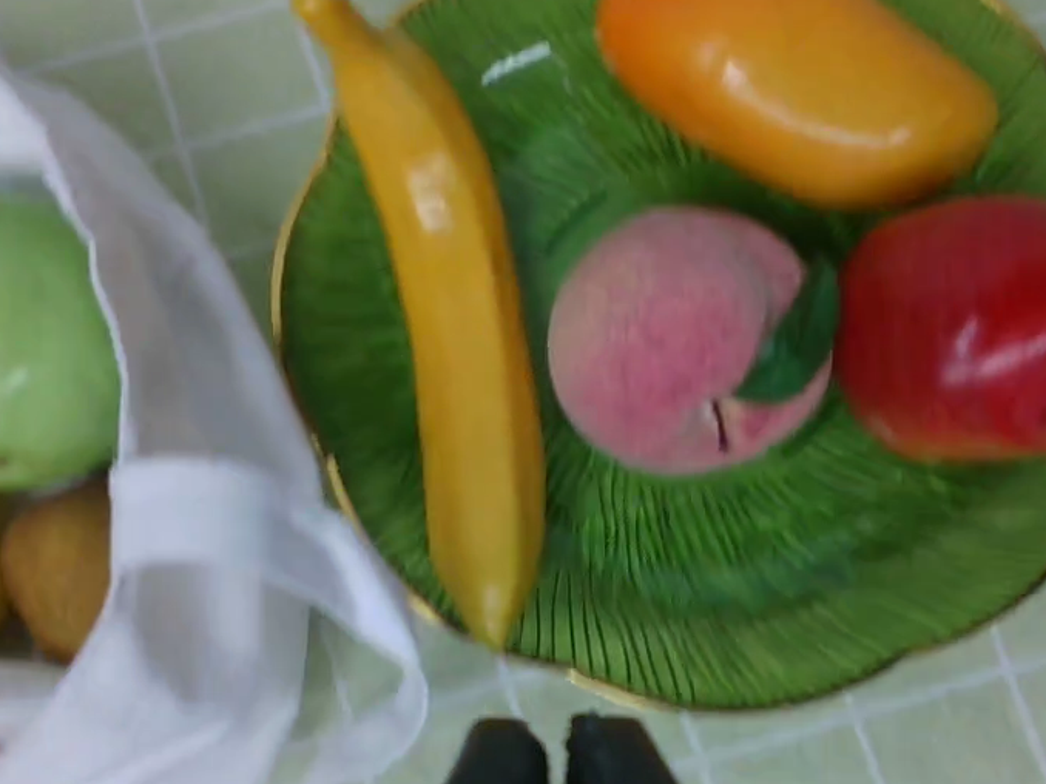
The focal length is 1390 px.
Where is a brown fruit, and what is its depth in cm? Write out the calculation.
Location: (59, 567)
Opposite edges: (54, 496), (54, 658)
Size in the image = 658 - 496 = 162 px
True size ~ 4.2 cm
Distance = focal length * true size / size in the image = 1390 * 4.2 / 162 = 36.0 cm
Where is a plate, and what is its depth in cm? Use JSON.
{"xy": [738, 615], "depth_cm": 41.5}
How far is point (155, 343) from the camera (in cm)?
33.1
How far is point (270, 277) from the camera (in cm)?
42.9
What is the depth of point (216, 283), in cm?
37.1
